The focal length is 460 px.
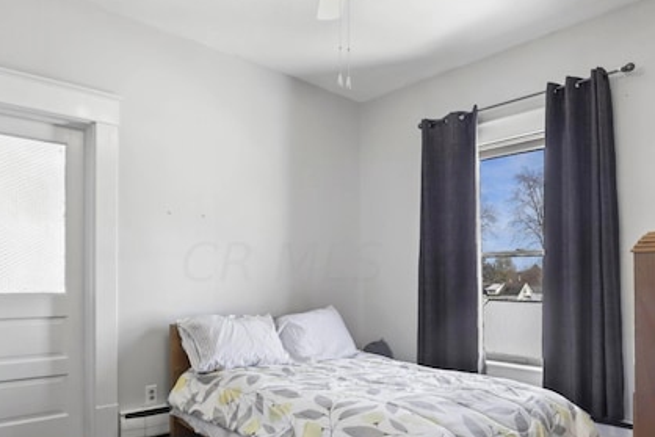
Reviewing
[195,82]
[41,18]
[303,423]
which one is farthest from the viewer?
[195,82]

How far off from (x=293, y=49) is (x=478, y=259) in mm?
2005

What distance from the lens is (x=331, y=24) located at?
10.1 feet

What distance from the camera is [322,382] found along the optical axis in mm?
2343

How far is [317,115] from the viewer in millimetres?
4050

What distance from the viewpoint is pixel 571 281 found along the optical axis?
2.89m

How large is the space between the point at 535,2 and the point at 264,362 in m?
2.66

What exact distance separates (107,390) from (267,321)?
108 centimetres

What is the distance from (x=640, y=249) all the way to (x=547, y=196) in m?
2.32

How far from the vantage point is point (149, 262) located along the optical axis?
2.89 m

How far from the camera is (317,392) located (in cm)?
211

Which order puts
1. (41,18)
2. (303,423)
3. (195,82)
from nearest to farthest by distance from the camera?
(303,423), (41,18), (195,82)

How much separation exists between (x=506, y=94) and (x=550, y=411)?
7.28 ft

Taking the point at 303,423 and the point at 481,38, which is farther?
the point at 481,38

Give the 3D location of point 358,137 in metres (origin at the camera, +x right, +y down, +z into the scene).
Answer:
(0.26, -0.73, 4.39)

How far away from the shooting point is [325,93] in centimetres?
414

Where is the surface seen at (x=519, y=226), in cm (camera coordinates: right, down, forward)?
(132, 7, 338)

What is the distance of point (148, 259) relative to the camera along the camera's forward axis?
2.88 metres

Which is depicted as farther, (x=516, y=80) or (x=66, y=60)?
(x=516, y=80)

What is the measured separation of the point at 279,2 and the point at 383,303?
244 centimetres

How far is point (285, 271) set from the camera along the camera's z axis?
144 inches

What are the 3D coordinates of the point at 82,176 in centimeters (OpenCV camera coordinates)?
(-152, -26, 276)

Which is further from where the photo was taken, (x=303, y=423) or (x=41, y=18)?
(x=41, y=18)
